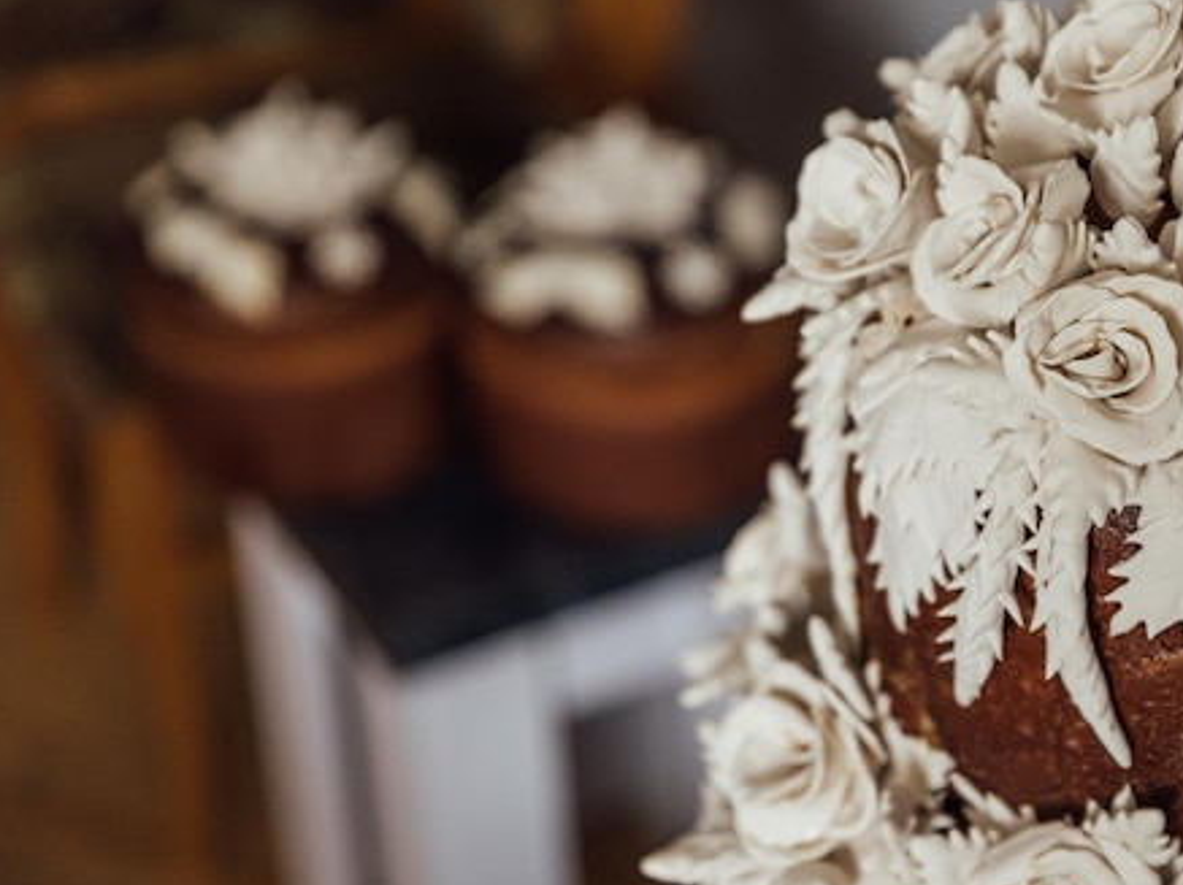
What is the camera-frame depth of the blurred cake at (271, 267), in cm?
146.9
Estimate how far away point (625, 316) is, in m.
1.422
